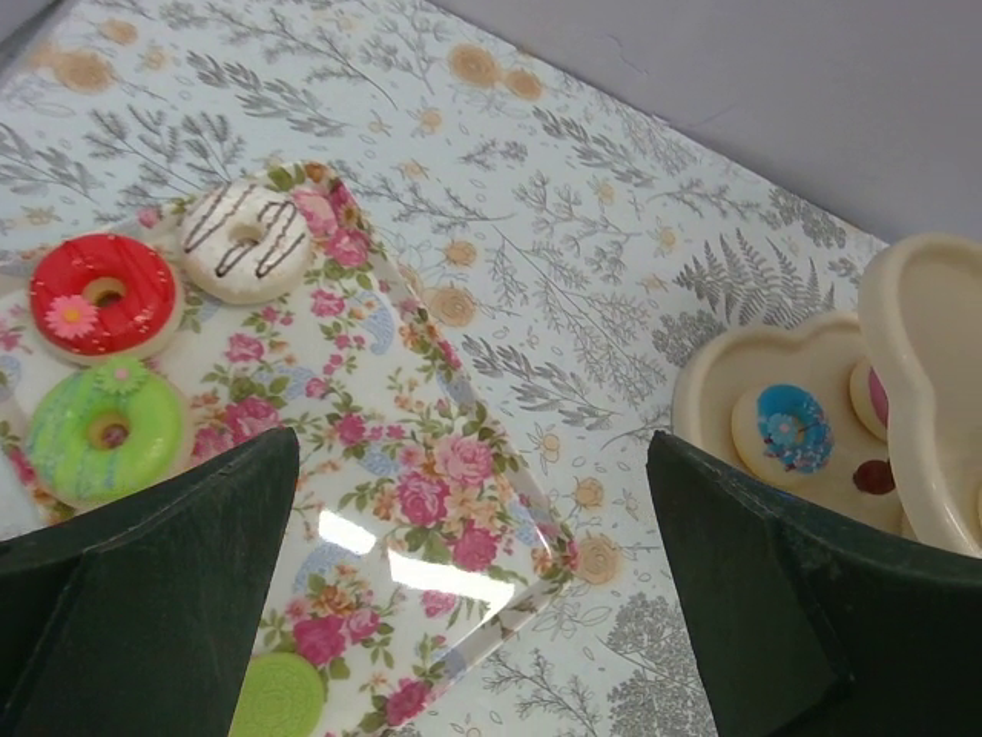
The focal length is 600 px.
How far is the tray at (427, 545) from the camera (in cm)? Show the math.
Real span ≈ 23.0 cm
Edges: (230, 308), (463, 671)
Apparent span = √((463 - 230)² + (671 - 308)²) = 431 px
Distance from the camera = focal length × real span / apparent span = 600 × 23.0 / 431 = 32.0 cm
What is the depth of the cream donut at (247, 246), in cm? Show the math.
Real span ≈ 6.6 cm
Edges: (181, 242), (312, 242)
Apparent span = 312 - 181 = 131 px
Distance from the camera = focal length × real span / apparent span = 600 × 6.6 / 131 = 30.2 cm
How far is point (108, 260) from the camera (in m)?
0.292
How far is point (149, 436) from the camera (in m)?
0.273
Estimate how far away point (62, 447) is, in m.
0.262
